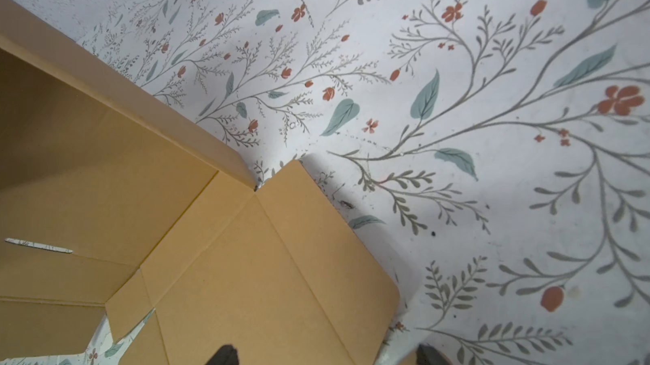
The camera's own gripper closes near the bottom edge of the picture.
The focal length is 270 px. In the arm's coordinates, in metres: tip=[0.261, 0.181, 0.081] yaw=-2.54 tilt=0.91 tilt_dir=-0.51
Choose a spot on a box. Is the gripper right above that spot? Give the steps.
Box: pixel (105, 211)
Going straight down, the gripper lands at: (391, 342)
Offset right in the picture ≈ -0.202 m
Offset up in the picture ≈ 0.082 m
Picture right, in the arm's axes = (cos(yaw), sin(yaw)) = (cos(-2.54), sin(-2.54)) = (-0.824, -0.566)
Picture up, in the arm's axes = (-sin(yaw), cos(yaw)) = (0.566, -0.824)
Move = offset right · picture right + offset up · picture up = -0.202 · (-0.824, -0.566) + 0.082 · (0.566, -0.824) = (0.213, 0.047) m
Goal = tip + move = (0.261, 0.181) + (0.213, 0.047) = (0.474, 0.228) m
Distance to move = √(0.213² + 0.047²) = 0.218 m
Lined up (within 0.02 m)? 0.218 ≥ 0.02, so no
